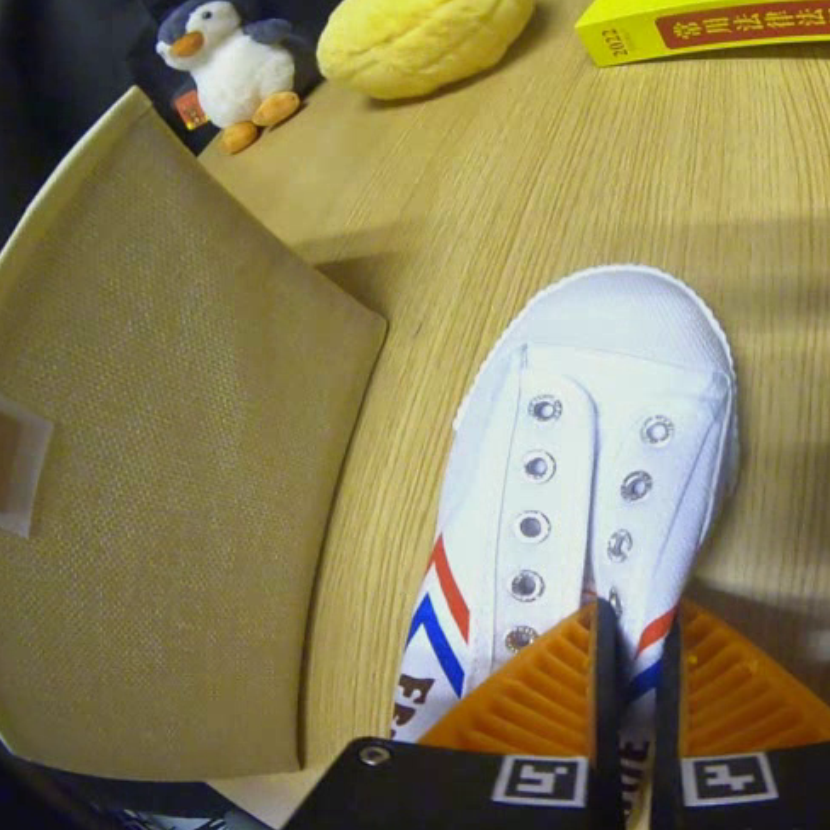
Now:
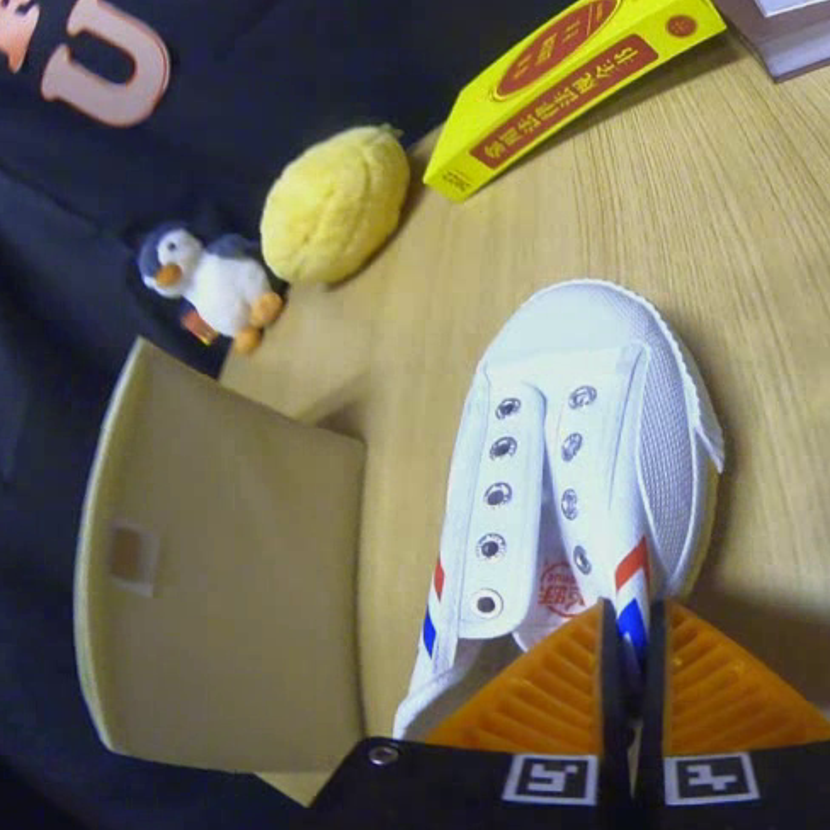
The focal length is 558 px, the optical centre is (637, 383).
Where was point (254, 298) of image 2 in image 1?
[268, 93]
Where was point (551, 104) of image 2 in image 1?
[790, 16]
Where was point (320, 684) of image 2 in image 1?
[255, 655]
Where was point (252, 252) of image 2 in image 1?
[291, 43]
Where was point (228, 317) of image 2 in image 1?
[230, 106]
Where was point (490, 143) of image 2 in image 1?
[686, 21]
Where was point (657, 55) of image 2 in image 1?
out of view
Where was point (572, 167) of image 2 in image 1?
[781, 90]
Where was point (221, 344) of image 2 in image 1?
[206, 133]
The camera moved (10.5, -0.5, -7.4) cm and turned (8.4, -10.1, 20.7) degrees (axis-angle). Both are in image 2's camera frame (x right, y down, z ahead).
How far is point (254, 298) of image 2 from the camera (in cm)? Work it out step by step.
Same point in image 1: (268, 93)
Lens distortion: too large to triangulate
Estimated depth ≈ 56.5 cm
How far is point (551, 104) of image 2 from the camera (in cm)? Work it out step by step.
Same point in image 1: (790, 16)
Lens distortion: too large to triangulate
Estimated depth ≈ 33.5 cm
